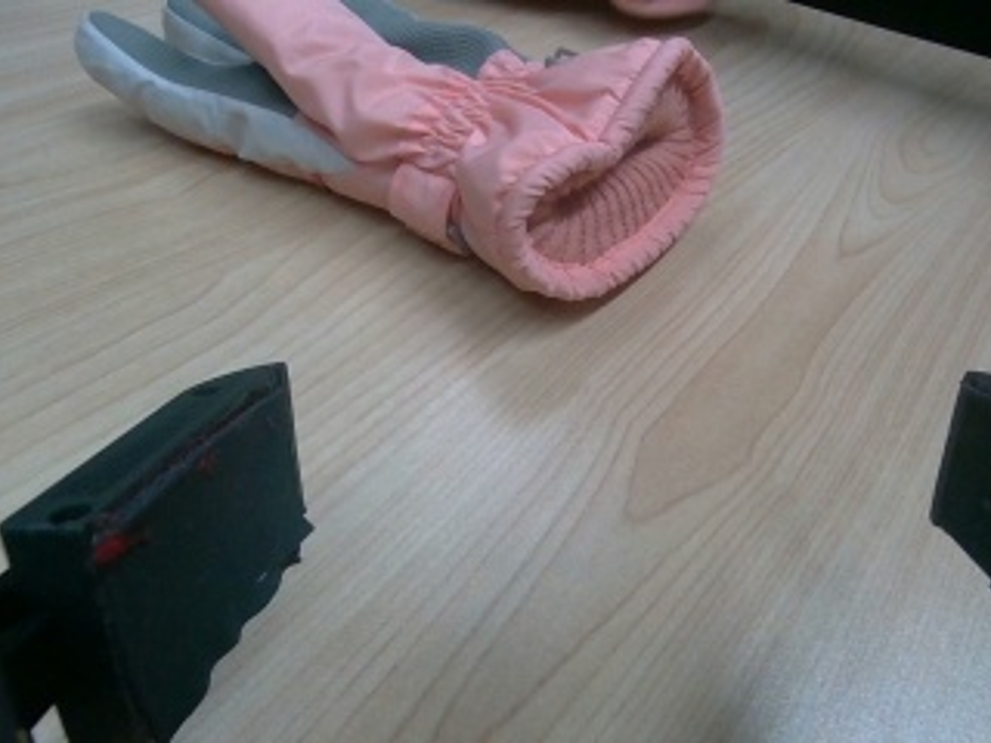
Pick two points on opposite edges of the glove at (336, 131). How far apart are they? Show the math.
True size ~ 19.5 cm
Edges: (133, 105), (710, 181)
Size in the image = sqrt((710 - 133)**2 + (181 - 105)**2) = 582 px
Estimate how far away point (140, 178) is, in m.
0.220
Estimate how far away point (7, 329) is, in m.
0.167
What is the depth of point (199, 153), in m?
0.233
